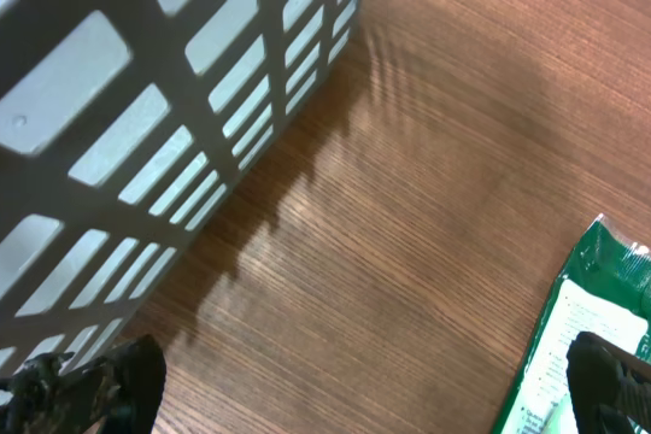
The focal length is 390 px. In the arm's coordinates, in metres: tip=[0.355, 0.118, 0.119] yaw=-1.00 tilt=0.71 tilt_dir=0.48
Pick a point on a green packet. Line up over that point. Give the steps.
Green packet: pixel (626, 297)
Spot straight below the gripper: (348, 333)
Error right in the picture ≈ 0.165 m
Error up in the picture ≈ 0.021 m
Picture right, in the arm's axes = (cos(yaw), sin(yaw)) = (cos(-1.00), sin(-1.00)) = (0.540, -0.841)
Picture up, in the arm's axes = (-sin(yaw), cos(yaw)) = (0.841, 0.540)
Move = error right * picture right + error up * picture up = 0.165 * (0.540, -0.841) + 0.021 * (0.841, 0.540) = (0.107, -0.127) m
New position = tip + move = (0.355, 0.118) + (0.107, -0.127) = (0.462, -0.009) m
Length of the move = sqrt(0.107^2 + (-0.127)^2) = 0.166 m
Lined up already (within 0.02 m)? 0.166 >= 0.02, so no
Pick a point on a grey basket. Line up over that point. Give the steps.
Grey basket: pixel (100, 206)
Spot straight below the gripper: (348, 333)
Error right in the picture ≈ -0.072 m
Error up in the picture ≈ 0.036 m
Picture right, in the arm's axes = (cos(yaw), sin(yaw)) = (cos(-1.00), sin(-1.00)) = (0.540, -0.841)
Picture up, in the arm's axes = (-sin(yaw), cos(yaw)) = (0.841, 0.540)
Move = error right * picture right + error up * picture up = -0.072 * (0.540, -0.841) + 0.036 * (0.841, 0.540) = (-0.009, 0.080) m
New position = tip + move = (0.355, 0.118) + (-0.009, 0.080) = (0.346, 0.198) m
Length of the move = sqrt((-0.009)^2 + 0.080^2) = 0.081 m
Lined up already (within 0.02 m)? 0.081 >= 0.02, so no
